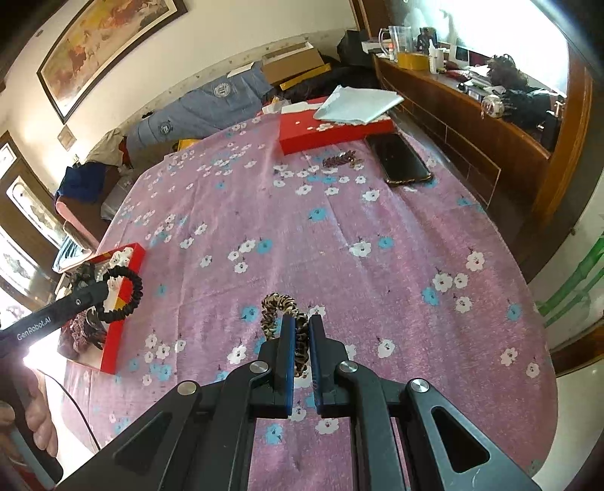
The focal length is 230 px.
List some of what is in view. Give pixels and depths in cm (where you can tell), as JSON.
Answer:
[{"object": "leopard-print scrunchie", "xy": [279, 308]}, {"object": "black scrunchie", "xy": [127, 299]}, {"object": "wooden counter", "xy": [472, 128], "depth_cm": 33.9}]

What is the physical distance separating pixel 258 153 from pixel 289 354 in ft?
1.604

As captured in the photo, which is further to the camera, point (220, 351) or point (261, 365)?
point (220, 351)

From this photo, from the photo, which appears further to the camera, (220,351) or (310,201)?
(310,201)

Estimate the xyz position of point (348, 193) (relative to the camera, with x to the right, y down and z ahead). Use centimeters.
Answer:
(7.5, -10.1, 33.4)

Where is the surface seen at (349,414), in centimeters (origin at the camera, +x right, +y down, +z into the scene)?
(1.8, 5.3, 6.6)

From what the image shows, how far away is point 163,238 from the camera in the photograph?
40.6 centimetres

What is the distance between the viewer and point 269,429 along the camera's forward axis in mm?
186

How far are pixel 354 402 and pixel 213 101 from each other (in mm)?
1819

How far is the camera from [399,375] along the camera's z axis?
0.609 ft

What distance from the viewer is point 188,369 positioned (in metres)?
0.243

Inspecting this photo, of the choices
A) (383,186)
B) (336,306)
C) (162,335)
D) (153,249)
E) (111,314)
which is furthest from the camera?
(153,249)

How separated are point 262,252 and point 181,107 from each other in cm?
176.2

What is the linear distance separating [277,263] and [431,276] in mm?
189

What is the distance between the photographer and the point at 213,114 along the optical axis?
1.347m

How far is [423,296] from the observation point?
0.220 metres

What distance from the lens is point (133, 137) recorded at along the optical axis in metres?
1.456

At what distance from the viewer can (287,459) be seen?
163mm
